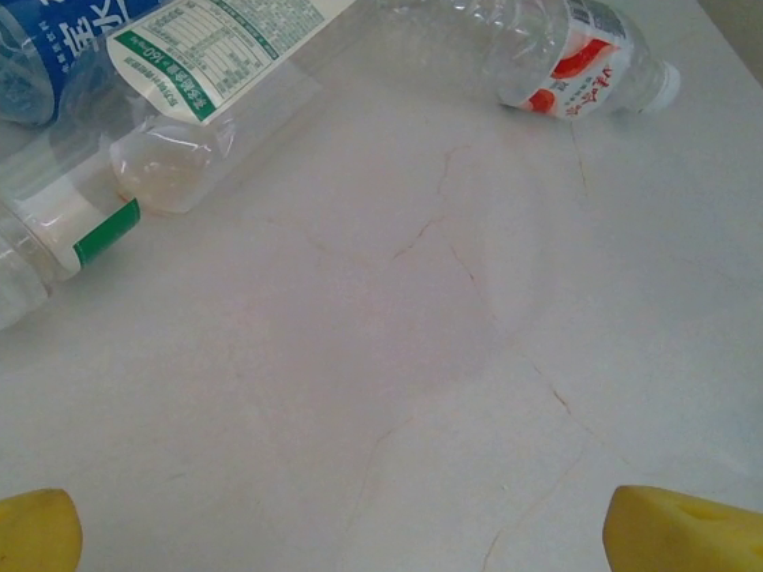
Query: Would an arrow drawn from the gripper pointing toward the red-and-white label at (596, 57) aim to the right or left?
Result: Right
Query: Moving the center of a region of interest from the red-and-white label at (596, 57) over to the green-printed white label at (196, 55), is the horizontal move to the right or left?
Result: Left
